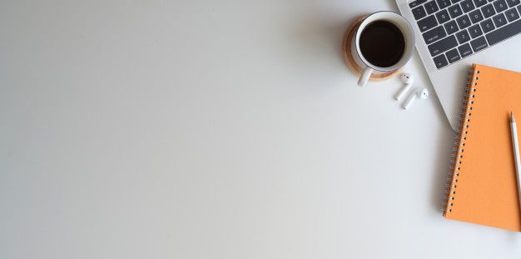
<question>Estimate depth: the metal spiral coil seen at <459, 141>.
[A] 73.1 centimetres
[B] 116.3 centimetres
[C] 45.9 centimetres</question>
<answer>B</answer>
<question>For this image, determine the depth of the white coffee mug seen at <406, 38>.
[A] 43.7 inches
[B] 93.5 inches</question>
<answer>A</answer>
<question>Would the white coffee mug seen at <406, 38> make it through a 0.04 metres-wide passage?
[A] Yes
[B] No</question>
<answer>B</answer>
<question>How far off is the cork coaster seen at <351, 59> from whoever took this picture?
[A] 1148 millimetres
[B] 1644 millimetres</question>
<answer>A</answer>
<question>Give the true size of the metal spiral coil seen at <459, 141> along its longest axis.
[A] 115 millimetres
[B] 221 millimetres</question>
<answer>B</answer>
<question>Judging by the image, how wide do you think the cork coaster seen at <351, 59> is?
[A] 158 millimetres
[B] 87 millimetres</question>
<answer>B</answer>
